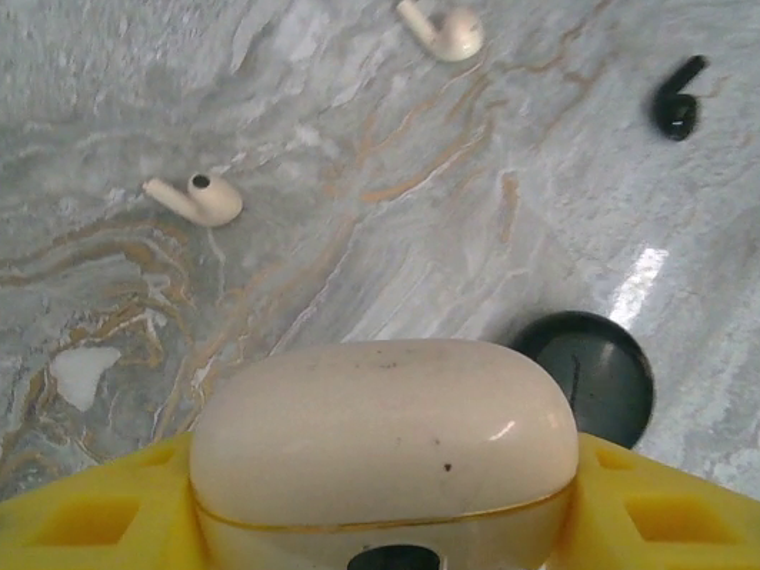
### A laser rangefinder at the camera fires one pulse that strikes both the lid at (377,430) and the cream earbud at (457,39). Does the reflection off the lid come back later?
no

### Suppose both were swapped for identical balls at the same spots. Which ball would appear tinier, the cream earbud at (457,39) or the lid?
the cream earbud

